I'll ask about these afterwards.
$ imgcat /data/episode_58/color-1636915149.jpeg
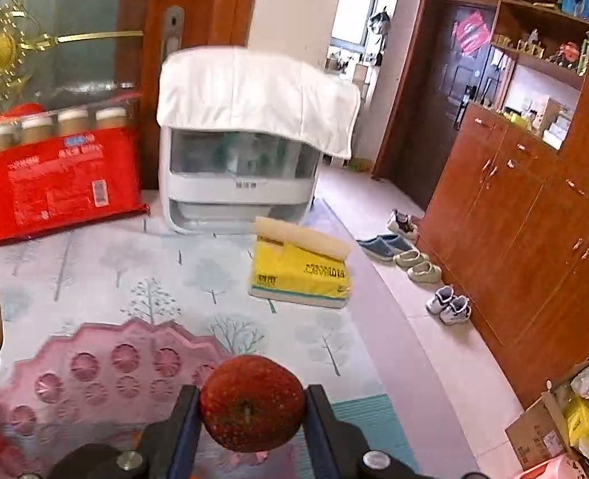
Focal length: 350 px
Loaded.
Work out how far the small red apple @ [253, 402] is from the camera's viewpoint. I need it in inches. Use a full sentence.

The image puts the small red apple @ [253, 402] at a depth of 3.7 inches.

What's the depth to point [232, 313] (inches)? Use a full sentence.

The depth at point [232, 313] is 17.3 inches.

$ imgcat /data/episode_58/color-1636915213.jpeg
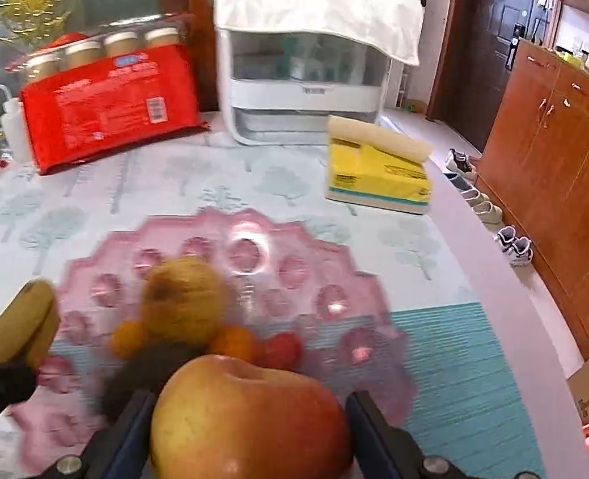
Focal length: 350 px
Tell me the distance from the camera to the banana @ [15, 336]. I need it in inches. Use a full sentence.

From where the picture was taken, the banana @ [15, 336] is about 4.4 inches away.

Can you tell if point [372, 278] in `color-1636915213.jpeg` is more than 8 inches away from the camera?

Yes.

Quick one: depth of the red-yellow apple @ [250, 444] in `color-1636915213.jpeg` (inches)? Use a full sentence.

The image puts the red-yellow apple @ [250, 444] in `color-1636915213.jpeg` at a depth of 2.9 inches.

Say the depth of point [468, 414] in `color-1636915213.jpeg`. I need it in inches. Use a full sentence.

Measured from the camera, point [468, 414] in `color-1636915213.jpeg` is 9.9 inches away.

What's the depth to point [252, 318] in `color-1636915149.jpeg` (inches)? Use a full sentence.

Point [252, 318] in `color-1636915149.jpeg` has a depth from the camera of 17.3 inches.

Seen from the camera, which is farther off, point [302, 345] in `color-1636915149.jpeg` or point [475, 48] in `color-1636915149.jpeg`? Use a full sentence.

Seen from the camera, of point [302, 345] in `color-1636915149.jpeg` and point [475, 48] in `color-1636915149.jpeg` the further one is point [475, 48] in `color-1636915149.jpeg`.

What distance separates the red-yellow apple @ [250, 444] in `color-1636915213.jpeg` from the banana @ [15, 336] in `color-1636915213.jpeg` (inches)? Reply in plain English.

Straight-line distance, the red-yellow apple @ [250, 444] in `color-1636915213.jpeg` to the banana @ [15, 336] in `color-1636915213.jpeg`: 4.7 inches.

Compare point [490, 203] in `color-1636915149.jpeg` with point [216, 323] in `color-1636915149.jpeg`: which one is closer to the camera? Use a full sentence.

Of point [490, 203] in `color-1636915149.jpeg` and point [216, 323] in `color-1636915149.jpeg`, the shallower in depth is point [216, 323] in `color-1636915149.jpeg`.

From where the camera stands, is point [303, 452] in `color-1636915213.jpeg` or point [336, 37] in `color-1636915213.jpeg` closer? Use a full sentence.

Of point [303, 452] in `color-1636915213.jpeg` and point [336, 37] in `color-1636915213.jpeg`, the lower depth value goes to point [303, 452] in `color-1636915213.jpeg`.

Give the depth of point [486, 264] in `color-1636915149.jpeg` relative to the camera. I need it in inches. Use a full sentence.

The estimated depth of point [486, 264] in `color-1636915149.jpeg` from the camera is 67.9 inches.

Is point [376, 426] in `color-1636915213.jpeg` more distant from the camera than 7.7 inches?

No.

